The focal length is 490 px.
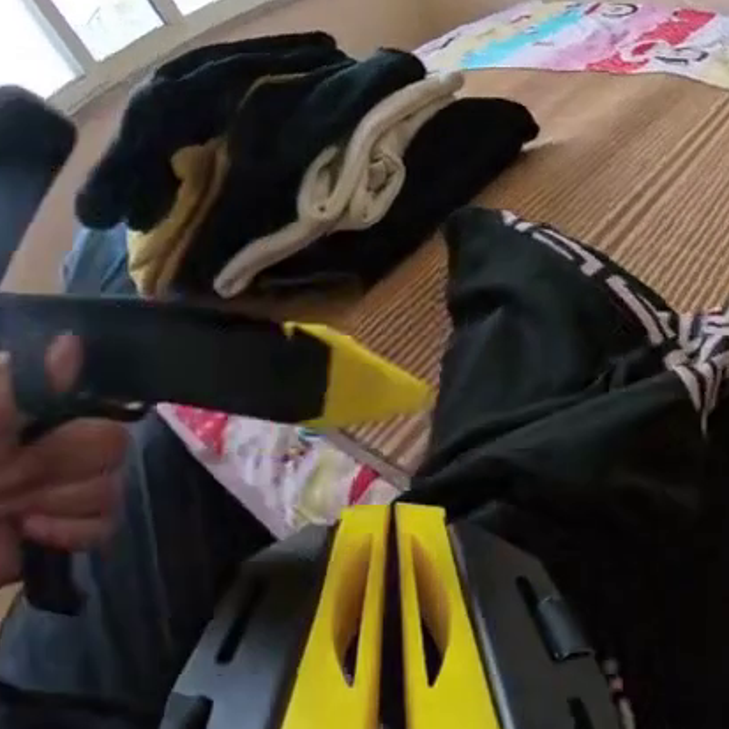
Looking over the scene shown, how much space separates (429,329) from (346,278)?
0.398 ft

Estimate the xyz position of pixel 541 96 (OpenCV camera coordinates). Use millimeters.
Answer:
(253, -423, 702)

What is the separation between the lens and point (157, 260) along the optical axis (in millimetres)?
528

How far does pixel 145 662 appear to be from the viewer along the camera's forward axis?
0.31 metres

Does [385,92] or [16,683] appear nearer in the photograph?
[16,683]

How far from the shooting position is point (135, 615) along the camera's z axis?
0.33 meters

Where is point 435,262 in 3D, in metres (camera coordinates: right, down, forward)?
(0.062, -0.093, 0.451)

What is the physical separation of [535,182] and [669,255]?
181 mm

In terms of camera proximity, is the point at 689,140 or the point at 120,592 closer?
the point at 120,592

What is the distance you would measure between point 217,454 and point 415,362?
0.19 meters

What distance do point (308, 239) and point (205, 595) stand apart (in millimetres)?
330

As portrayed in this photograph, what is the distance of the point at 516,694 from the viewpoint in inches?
2.40

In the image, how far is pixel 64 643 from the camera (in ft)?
0.98

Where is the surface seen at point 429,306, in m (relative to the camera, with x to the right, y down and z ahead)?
(0.052, -0.048, 0.408)

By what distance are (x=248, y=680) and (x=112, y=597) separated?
35.4 cm

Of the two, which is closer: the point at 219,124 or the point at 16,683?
the point at 16,683

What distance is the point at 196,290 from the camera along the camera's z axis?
566 millimetres

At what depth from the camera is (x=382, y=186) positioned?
478 mm

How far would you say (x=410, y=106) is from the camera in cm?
49.1

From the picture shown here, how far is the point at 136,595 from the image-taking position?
0.35 metres

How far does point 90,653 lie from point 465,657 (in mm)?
356
